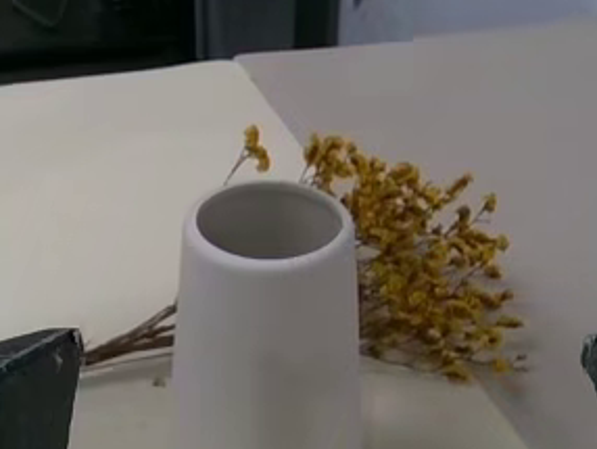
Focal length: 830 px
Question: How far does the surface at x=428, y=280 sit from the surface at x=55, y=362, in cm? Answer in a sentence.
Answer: distance from the surface at x=55, y=362 to the surface at x=428, y=280 is roughly 35.7 cm

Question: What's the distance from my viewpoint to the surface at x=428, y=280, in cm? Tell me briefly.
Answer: The depth at the surface at x=428, y=280 is 43.3 cm.

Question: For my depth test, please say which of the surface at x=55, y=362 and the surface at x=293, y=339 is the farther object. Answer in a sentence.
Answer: Of the surface at x=55, y=362 and the surface at x=293, y=339, the one sitting further away is the surface at x=293, y=339.

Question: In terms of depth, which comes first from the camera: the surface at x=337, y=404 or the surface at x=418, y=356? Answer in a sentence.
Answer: Looking at the surface at x=337, y=404 and the surface at x=418, y=356, the camera sits closer to the surface at x=337, y=404.

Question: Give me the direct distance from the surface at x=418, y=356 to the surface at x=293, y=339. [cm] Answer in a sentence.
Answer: Going straight from the surface at x=418, y=356 to the surface at x=293, y=339 covers 17.0 cm.

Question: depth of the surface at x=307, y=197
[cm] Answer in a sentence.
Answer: From the lens, the surface at x=307, y=197 is about 27.9 cm away.

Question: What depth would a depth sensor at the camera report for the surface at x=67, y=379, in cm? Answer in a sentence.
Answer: Measured from the camera, the surface at x=67, y=379 is 9.4 cm away.

